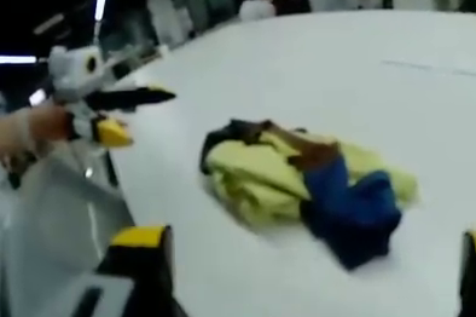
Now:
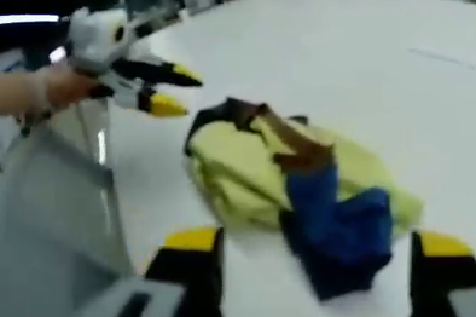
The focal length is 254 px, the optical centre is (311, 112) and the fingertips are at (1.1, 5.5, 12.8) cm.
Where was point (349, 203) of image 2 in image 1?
[358, 185]
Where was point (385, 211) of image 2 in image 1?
[388, 187]
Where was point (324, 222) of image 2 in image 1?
[339, 204]
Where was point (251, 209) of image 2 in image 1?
[275, 205]
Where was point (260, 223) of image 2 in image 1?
[283, 216]
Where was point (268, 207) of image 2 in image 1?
[290, 201]
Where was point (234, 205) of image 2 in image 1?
[262, 203]
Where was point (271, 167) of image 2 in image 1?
[288, 168]
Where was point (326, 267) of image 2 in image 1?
[347, 242]
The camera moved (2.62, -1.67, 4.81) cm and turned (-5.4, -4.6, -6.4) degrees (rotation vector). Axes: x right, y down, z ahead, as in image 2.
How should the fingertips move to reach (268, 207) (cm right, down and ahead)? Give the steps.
Match in image 1: (290, 201)
Lens distortion: small
Corrected for the turn = (290, 201) rotated by (5.4, 4.6, 6.4) degrees = (303, 173)
Disparity in x = 303 - 268 = 35 px
Pixels from centre = 303 - 311 = -8 px
Depth = (focal length * move right - pixels from centre * move ahead) / disparity = (254 * 2.62 - (-8) * 4.81) / 35 = (665.48 - (-38.48)) / 35 = 703.96 / 35 = 20.1 cm
Right of the camera ≈ -3.6 cm
Down from the camera ≈ 8.0 cm
From the fingertips = (right, down, depth) - fingertips = (-3.6, 8.0, 20.1) - (1.1, 5.5, 12.8) = (-4.7, 2.5, 7.3) cm
Would closing now pinch that exact spot? no
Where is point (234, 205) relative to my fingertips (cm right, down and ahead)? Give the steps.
Match in image 1: (262, 203)
Lens distortion: large, but it mostly cancels out here
Corrected for the turn = (262, 203) rotated by (5.4, 4.6, 6.4) degrees = (276, 171)
Disparity in x = 276 - 234 = 42 px
Pixels from centre = 276 - 311 = -35 px
Depth = (focal length * move right - pixels from centre * move ahead) / disparity = (254 * 2.62 - (-35) * 4.81) / 42 = (665.48 - (-168.35)) / 42 = 833.83 / 42 = 19.9 cm
Right of the camera ≈ -6.5 cm
Down from the camera ≈ 7.9 cm
From the fingertips = (right, down, depth) - fingertips = (-6.5, 7.9, 19.9) - (1.1, 5.5, 12.8) = (-7.6, 2.4, 7.1) cm
Would closing now pinch that exact spot? no
